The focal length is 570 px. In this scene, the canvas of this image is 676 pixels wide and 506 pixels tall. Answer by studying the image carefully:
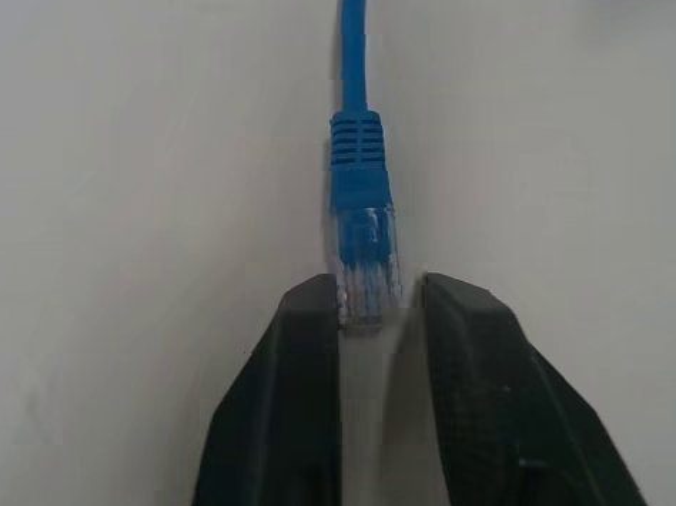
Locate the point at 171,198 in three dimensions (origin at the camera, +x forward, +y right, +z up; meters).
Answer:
(0.108, -0.032, 0.010)

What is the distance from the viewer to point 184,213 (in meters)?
0.107

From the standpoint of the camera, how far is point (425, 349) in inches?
3.92

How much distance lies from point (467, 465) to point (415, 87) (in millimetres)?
78

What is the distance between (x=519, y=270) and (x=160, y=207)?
6.9cm

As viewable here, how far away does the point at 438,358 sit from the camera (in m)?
0.085

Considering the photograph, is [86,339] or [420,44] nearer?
[86,339]

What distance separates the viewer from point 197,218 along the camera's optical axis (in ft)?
0.349

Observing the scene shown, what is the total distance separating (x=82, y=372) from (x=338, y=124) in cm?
6.4

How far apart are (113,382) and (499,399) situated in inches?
2.53

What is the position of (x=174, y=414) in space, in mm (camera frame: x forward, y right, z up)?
(94, -27, -27)

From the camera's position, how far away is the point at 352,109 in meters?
0.112

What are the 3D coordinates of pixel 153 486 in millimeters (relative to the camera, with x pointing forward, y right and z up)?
(89, -29, -37)

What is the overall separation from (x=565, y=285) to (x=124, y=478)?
8.3cm

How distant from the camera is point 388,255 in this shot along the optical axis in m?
0.099

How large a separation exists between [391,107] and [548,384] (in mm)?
68

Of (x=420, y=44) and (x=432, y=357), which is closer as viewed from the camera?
(x=432, y=357)

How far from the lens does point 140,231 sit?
105 mm

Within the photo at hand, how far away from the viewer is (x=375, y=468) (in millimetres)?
90

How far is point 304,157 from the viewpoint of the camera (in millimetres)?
112
